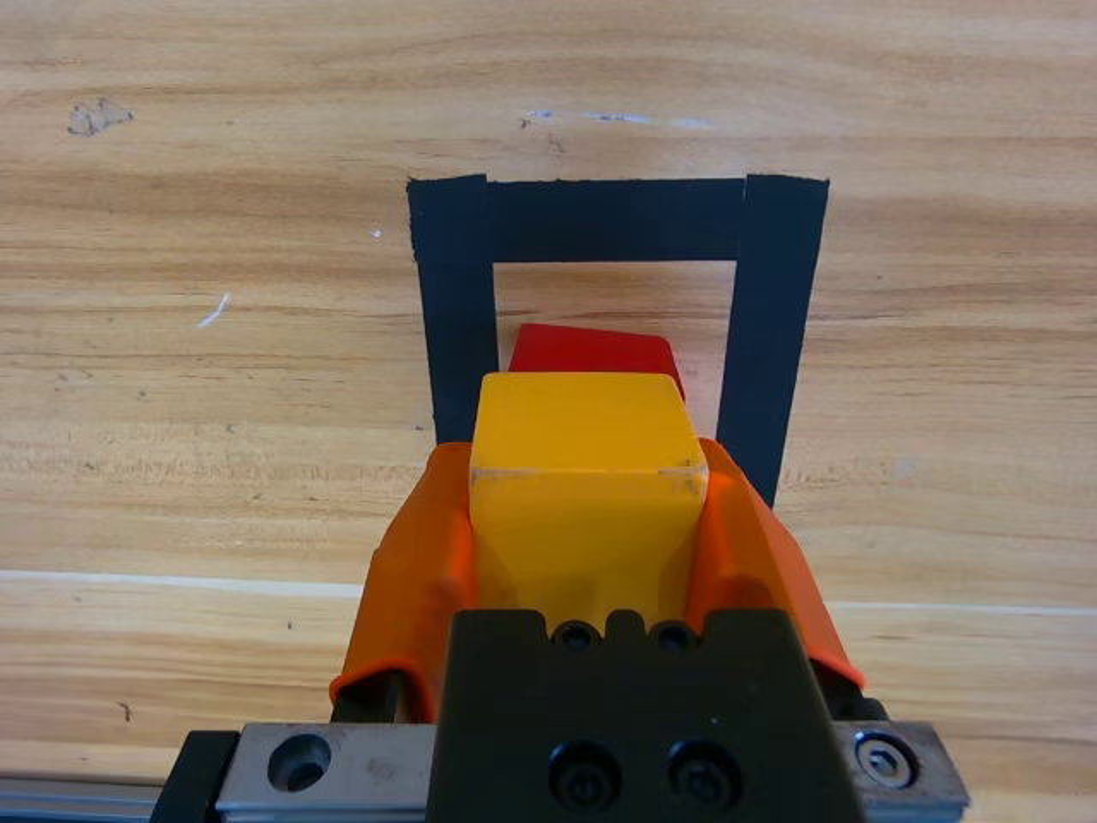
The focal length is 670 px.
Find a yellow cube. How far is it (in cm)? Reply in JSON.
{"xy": [588, 480], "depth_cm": 11.7}
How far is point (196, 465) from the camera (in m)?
0.210
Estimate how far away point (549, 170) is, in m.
0.163
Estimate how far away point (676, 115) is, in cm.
15.5
